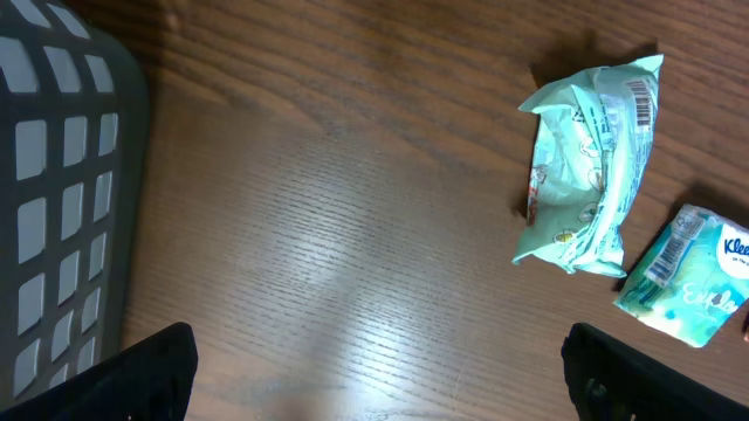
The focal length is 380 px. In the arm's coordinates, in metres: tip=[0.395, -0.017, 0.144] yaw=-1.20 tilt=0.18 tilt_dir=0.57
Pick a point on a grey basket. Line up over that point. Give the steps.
Grey basket: pixel (74, 94)
Where the gripper would land: (385, 198)
Offset right in the picture ≈ -0.130 m
Offset up in the picture ≈ 0.062 m
Picture right, in the arm's axes = (cos(yaw), sin(yaw)) = (cos(-1.20), sin(-1.20)) = (0.362, -0.932)
Picture up, in the arm's axes = (-sin(yaw), cos(yaw)) = (0.932, 0.362)
Move = offset right × picture right + offset up × picture up = -0.130 × (0.362, -0.932) + 0.062 × (0.932, 0.362) = (0.011, 0.144) m
New position = tip + move = (0.395, -0.017) + (0.011, 0.144) = (0.406, 0.127) m
Distance to move = √(0.011² + 0.144²) = 0.144 m
Already lined up (within 0.02 m)? 0.144 ≥ 0.02, so no
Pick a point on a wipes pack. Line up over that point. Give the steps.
Wipes pack: pixel (597, 107)
Where the gripper would land: (385, 198)
Offset right in the picture ≈ 0.103 m
Offset up in the picture ≈ 0.059 m
Picture right, in the arm's axes = (cos(yaw), sin(yaw)) = (cos(-1.20), sin(-1.20)) = (0.362, -0.932)
Picture up, in the arm's axes = (-sin(yaw), cos(yaw)) = (0.932, 0.362)
Move = offset right × picture right + offset up × picture up = 0.103 × (0.362, -0.932) + 0.059 × (0.932, 0.362) = (0.092, -0.075) m
New position = tip + move = (0.395, -0.017) + (0.092, -0.075) = (0.487, -0.092) m
Distance to move = √(0.092² + (-0.075)²) = 0.119 m
Already lined up (within 0.02 m)? 0.119 ≥ 0.02, so no
